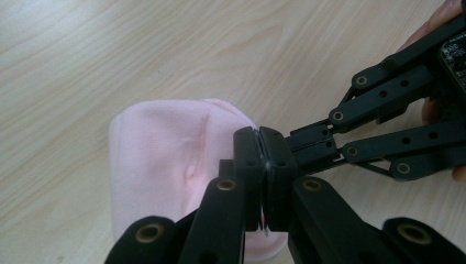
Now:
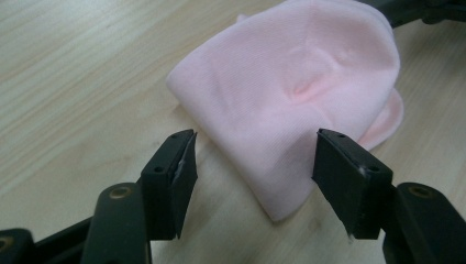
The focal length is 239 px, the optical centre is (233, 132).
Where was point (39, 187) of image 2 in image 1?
out of view
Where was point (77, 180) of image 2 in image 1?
out of view
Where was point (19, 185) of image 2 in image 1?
out of view
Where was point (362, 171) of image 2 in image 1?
on the gripper
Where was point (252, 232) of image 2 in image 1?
out of view
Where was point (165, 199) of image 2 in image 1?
on the gripper
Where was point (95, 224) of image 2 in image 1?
on the gripper
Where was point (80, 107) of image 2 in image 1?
out of view
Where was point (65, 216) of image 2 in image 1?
out of view
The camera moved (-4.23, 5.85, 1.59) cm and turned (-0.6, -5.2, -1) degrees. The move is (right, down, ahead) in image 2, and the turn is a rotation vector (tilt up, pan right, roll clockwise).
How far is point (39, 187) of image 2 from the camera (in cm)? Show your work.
In image 1: out of view, so can't triangulate
Estimated depth: about 11.0 cm
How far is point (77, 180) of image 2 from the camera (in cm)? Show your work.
In image 1: out of view, so can't triangulate
Estimated depth: about 11.2 cm
